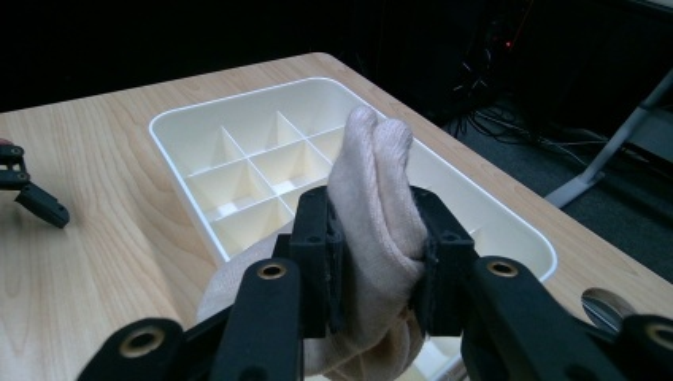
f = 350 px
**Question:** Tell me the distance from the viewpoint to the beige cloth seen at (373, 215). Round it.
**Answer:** About 8 centimetres

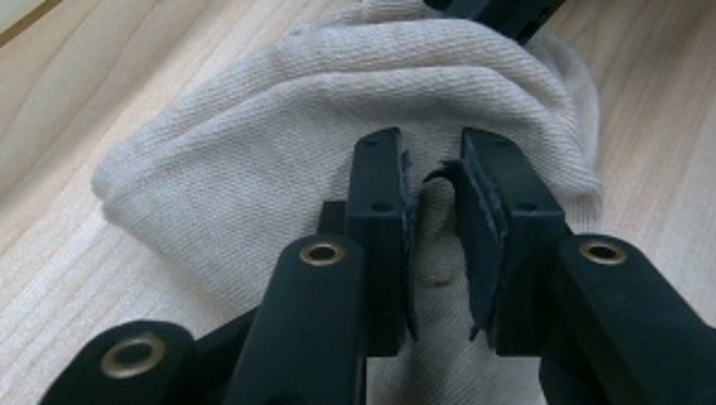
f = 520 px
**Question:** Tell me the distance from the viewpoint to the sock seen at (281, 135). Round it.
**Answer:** About 9 centimetres

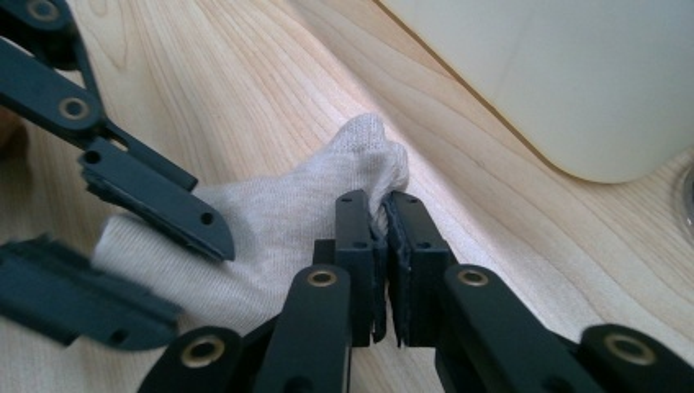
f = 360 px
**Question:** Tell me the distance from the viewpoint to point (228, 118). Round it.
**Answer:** About 16 centimetres

